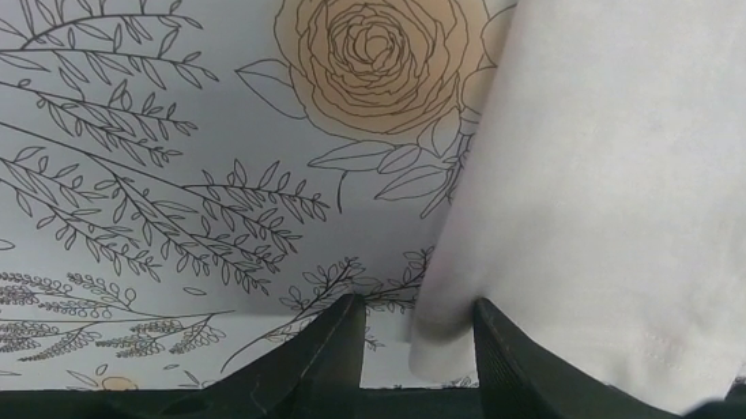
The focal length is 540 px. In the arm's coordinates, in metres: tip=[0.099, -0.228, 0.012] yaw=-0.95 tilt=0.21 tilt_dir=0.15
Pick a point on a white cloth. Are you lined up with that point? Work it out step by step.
White cloth: at (658, 202)
Spot straight below the gripper: (414, 306)
Offset right in the picture ≈ 0.060 m
Offset up in the picture ≈ 0.033 m
Picture right, in the arm's axes = (cos(yaw), sin(yaw)) = (cos(-0.95), sin(-0.95)) = (0.582, -0.813)
Picture up, in the arm's axes = (-sin(yaw), cos(yaw)) = (0.813, 0.582)
Move = offset right · picture right + offset up · picture up = 0.060 · (0.582, -0.813) + 0.033 · (0.813, 0.582) = (0.062, -0.030) m
Target = tip + move = (0.099, -0.228) + (0.062, -0.030) = (0.161, -0.258) m
Length of the move = √(0.062² + (-0.030)²) = 0.069 m
Lined up (within 0.02 m)? 0.069 ≥ 0.02, so no
